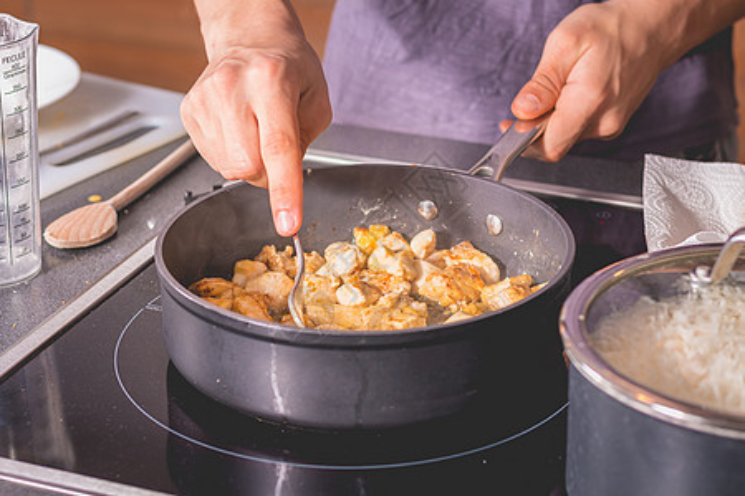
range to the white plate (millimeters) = 1233
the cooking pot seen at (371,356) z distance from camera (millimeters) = 739
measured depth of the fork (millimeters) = 873
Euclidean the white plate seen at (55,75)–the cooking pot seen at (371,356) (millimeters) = 611
